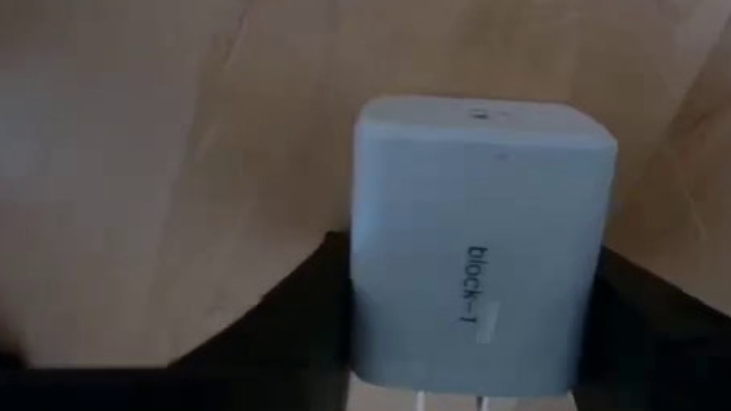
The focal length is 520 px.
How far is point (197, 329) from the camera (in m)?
0.118
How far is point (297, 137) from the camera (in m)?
0.102
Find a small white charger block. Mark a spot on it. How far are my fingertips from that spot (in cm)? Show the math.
Where the fingertips would meet: at (439, 252), depth ~ 11.0 cm
Small white charger block: at (485, 173), depth ~ 7.7 cm
Forward = object depth - fingertip depth = 7.7 - 11.0 = -3.3 cm
Right of the fingertips ~ 0.4 cm
Down from the fingertips ~ -1.7 cm
Distance = sqrt(forward**2 + right**2 + down**2) = sqrt((-3.3)**2 + 0.4**2 + (-1.7)**2) = 3.7 cm
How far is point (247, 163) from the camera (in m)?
0.105
